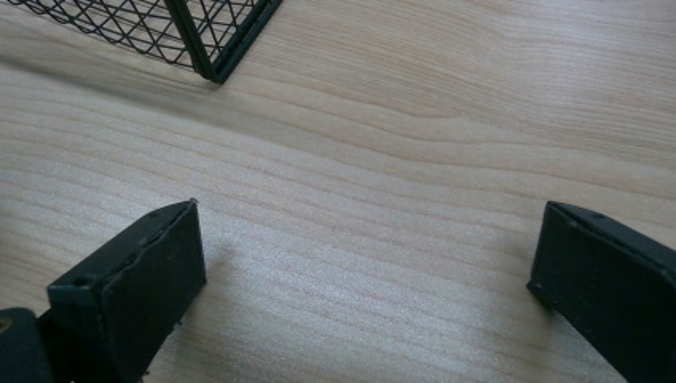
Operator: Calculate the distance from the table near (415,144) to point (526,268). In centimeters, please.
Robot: ~5.0 cm
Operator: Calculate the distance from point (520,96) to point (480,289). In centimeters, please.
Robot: ~7.4 cm
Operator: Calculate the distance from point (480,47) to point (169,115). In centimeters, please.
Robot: ~12.1 cm
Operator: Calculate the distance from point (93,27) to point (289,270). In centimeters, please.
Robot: ~13.4 cm
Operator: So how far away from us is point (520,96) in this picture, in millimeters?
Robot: Point (520,96) sits about 125 mm away.
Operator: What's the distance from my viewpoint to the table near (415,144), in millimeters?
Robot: Roughly 116 mm from the viewpoint.
